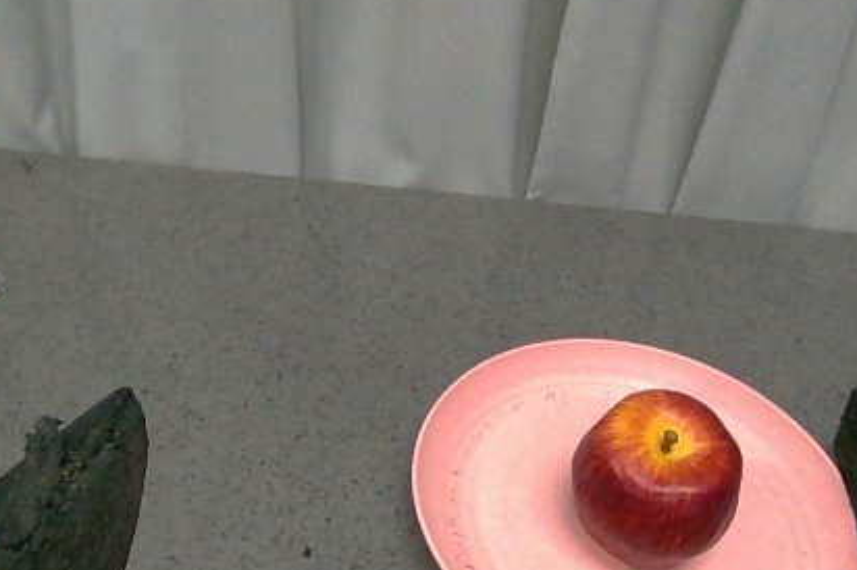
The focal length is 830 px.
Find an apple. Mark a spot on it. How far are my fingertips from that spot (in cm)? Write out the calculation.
Where the fingertips would meet: pixel (490, 415), depth ≈ 10.2 cm
Apple: pixel (654, 469), depth ≈ 37.8 cm
Ahead = object depth − fingertip depth = 37.8 − 10.2 = 27.6 cm
Right of the fingertips ≈ 10.3 cm
Down from the fingertips ≈ 7.5 cm
Distance = √(ahead² + right² + down²) = √(27.6² + 10.3² + 7.5²) = 30.4 cm
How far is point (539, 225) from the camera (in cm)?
69.9
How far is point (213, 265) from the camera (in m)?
0.629
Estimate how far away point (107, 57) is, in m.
0.713
